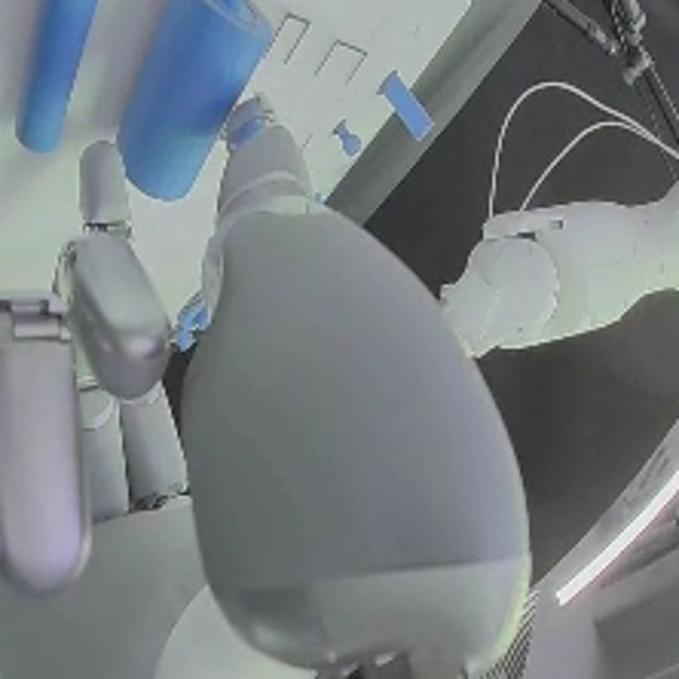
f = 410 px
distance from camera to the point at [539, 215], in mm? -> Approx. 428 millimetres.
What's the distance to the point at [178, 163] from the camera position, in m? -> Approx. 0.122 metres.
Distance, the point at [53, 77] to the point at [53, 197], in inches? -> Approx. 2.4 inches.
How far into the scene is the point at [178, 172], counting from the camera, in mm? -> Approx. 125 millimetres.
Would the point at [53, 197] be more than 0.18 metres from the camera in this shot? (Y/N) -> N.
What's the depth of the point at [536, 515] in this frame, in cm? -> Approx. 110.2 centimetres.
